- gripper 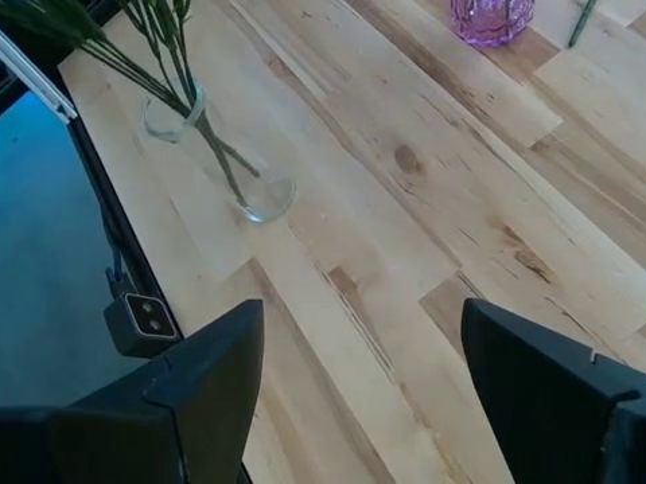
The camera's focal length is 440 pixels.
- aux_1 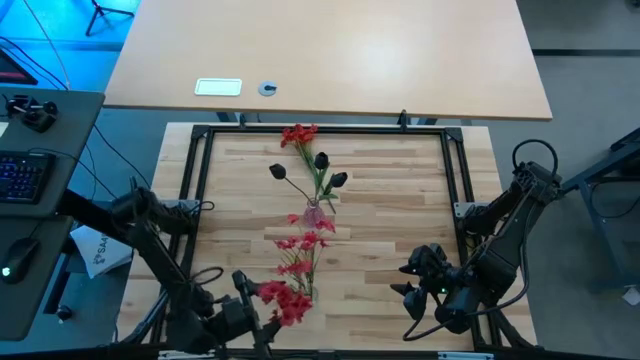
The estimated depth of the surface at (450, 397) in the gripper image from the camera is 30.9 centimetres.
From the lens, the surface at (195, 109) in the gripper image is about 27.1 centimetres away.
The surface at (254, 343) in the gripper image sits 9.2 centimetres from the camera.
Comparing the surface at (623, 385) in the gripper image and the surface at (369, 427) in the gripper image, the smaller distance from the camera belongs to the surface at (623, 385) in the gripper image.
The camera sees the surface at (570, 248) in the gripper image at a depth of 31.1 centimetres.
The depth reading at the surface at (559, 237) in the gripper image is 31.6 centimetres.
